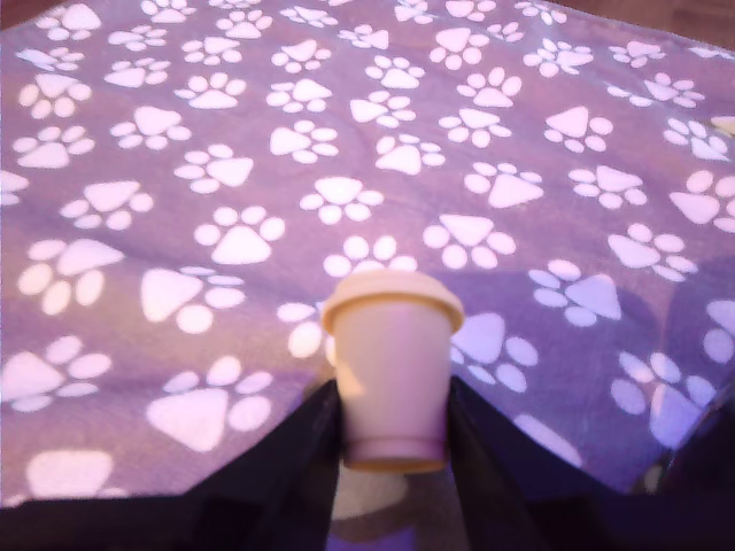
Query: How far off is the table located at (231, 172) from whoever took this picture in millimeters?
Result: Its depth is about 224 mm.
Query: Compute the depth of point (620, 394) in camera coordinates. Answer in millimeters.
Result: About 159 mm.
Query: Say which is more distant from the camera: the pale peach-beige coffee capsule located at (391, 369) or point (84, 95).
Result: Probably point (84, 95).
Query: What's the distance to point (732, 108) from the camera position in millimeters?
Result: Around 277 mm.
Query: Distance from camera to point (206, 265): does it exceed 110 mm? Write 1 for yes and 0 for no.
Result: 1
Query: Is point (650, 241) less than 260 mm out from the lens? Write 1 for yes and 0 for no.
Result: 1
Query: Between point (566, 170) and point (196, 357), which is nearer the lens?
Result: Point (196, 357), it seems.
